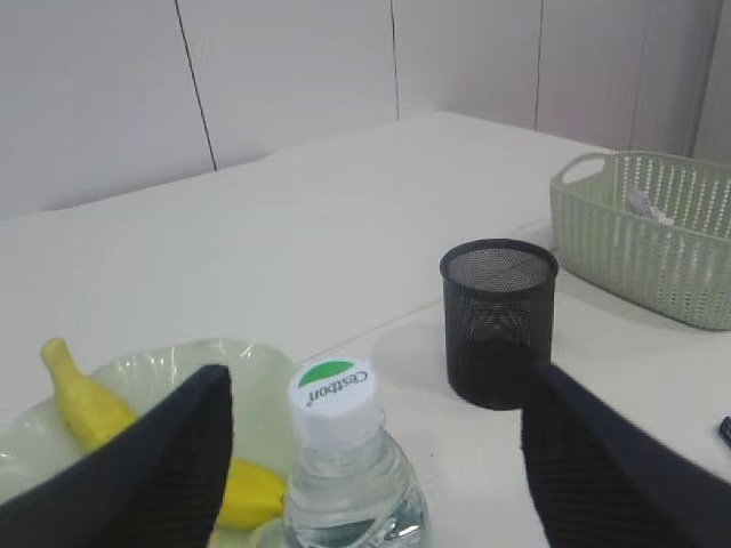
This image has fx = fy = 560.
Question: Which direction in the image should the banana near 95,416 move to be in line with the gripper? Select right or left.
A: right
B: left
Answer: A

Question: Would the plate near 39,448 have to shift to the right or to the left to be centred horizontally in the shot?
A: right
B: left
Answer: A

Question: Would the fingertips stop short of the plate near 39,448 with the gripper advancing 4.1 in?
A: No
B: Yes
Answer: B

